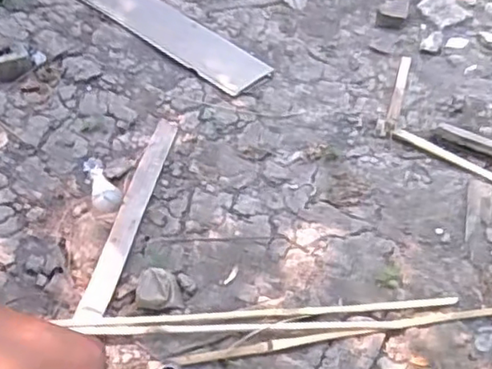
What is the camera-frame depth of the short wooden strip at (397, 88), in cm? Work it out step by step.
Opposite edges: (407, 56), (390, 127)
Actual size parallel to the image plane ~ 14.8 cm
Size in the image = sqrt((407 - 390)**2 + (127 - 56)**2) = 73 px
Focal length ~ 630 px
Distance = focal length * actual size / size in the image = 630 * 14.8 / 73 = 127.7 cm
